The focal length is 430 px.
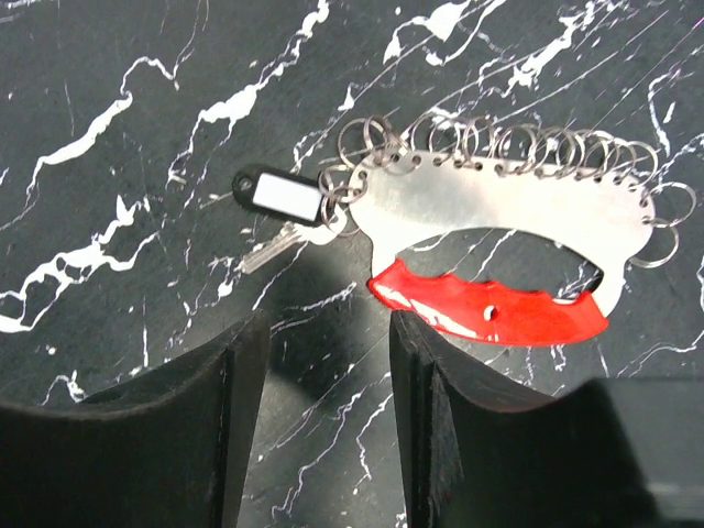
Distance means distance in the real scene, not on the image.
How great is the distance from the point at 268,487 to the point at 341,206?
136mm

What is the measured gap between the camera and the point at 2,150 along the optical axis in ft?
0.628

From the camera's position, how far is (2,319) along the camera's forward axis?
19.1 cm

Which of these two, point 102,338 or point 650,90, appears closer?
point 102,338

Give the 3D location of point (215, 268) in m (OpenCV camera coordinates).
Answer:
(-0.063, 0.000, 0.199)

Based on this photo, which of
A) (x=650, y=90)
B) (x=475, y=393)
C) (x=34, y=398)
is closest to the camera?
(x=475, y=393)

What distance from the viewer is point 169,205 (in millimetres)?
197

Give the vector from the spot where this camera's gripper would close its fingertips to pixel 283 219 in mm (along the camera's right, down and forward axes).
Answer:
(-24, -39, 50)

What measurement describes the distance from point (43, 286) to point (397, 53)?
19.6 cm

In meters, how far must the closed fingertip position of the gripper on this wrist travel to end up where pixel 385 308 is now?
0.061

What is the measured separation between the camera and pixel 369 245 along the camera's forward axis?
0.672ft

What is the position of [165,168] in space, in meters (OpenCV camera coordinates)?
(-0.086, -0.045, 0.197)

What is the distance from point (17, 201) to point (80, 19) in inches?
3.44

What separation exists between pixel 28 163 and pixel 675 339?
322mm

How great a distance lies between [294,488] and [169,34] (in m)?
0.219

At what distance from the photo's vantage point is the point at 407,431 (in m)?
0.112

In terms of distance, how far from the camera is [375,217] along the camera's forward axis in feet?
0.663

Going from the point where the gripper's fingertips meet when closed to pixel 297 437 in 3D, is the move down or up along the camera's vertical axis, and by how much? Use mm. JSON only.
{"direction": "down", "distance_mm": 62}

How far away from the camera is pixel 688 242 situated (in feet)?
0.714

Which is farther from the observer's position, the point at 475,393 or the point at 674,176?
the point at 674,176

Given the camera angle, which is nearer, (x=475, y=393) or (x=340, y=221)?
(x=475, y=393)

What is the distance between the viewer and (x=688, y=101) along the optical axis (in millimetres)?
218

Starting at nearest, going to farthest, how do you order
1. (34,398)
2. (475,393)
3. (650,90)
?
(475,393) → (34,398) → (650,90)

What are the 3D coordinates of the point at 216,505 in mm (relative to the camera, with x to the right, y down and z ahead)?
(-26, 45, 81)

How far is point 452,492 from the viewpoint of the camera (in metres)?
0.072

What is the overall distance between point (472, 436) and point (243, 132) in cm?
17.7

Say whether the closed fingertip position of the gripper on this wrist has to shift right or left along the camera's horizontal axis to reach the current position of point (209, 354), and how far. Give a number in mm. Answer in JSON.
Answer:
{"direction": "left", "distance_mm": 24}
